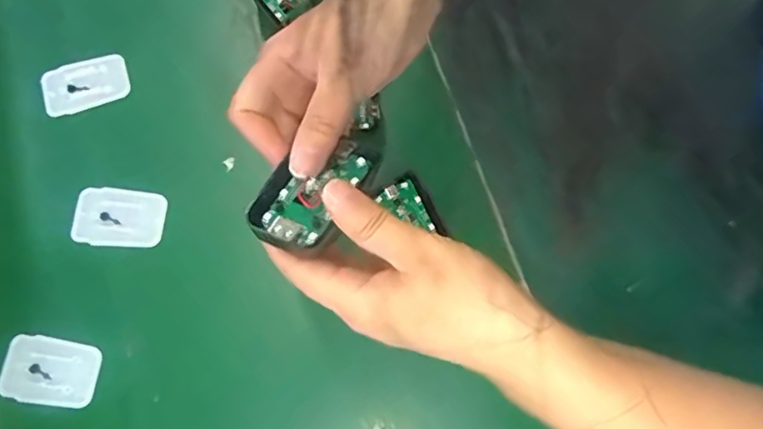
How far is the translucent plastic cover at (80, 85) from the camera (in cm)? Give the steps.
Endpoints: (42, 96), (128, 74)
True size ≈ 7.4 cm
Apparent size = √((128 - 42)² + (96 - 74)²) = 89 px
Focal length ≈ 520 px
Distance = focal length · true size / apparent size = 520 · 7.4 / 89 = 43.2 cm
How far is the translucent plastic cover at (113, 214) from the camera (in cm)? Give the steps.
Endpoints: (74, 213), (164, 224)
True size ≈ 7.0 cm
Apparent size = √((164 - 74)² + (224 - 213)²) = 91 px
Distance = focal length · true size / apparent size = 520 · 7.0 / 91 = 40.0 cm
